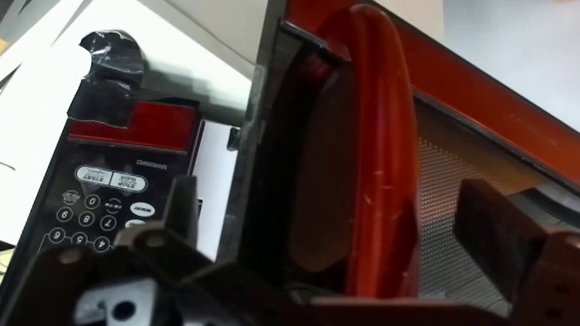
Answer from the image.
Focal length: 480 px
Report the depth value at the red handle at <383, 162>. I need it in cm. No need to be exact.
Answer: 16 centimeters
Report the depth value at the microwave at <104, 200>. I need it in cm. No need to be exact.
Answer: 33 centimeters
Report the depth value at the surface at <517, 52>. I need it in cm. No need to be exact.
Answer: 97 centimeters
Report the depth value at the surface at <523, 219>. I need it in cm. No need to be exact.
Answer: 14 centimeters
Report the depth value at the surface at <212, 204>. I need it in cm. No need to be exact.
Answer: 36 centimeters
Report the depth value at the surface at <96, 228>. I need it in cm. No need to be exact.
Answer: 32 centimeters
